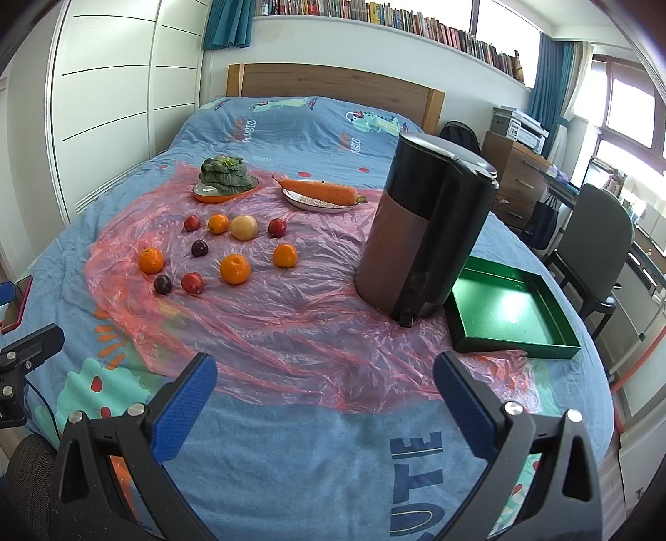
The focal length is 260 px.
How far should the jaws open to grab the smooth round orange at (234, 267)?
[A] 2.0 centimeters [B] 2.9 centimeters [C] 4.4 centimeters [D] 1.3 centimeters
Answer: [C]
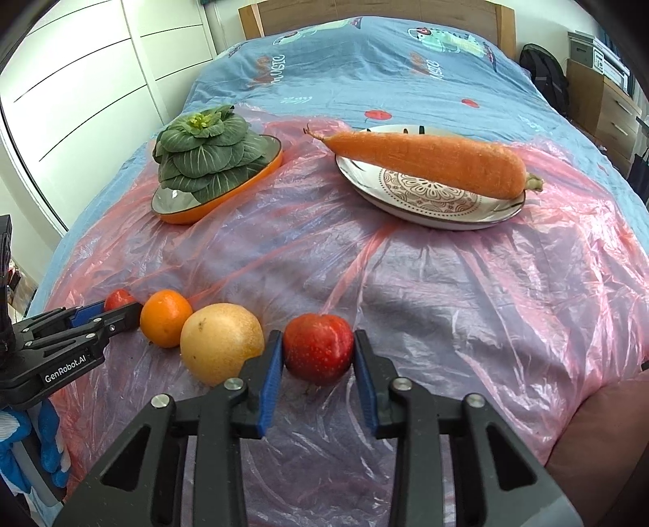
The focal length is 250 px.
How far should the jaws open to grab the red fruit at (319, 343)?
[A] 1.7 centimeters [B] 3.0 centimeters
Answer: [B]
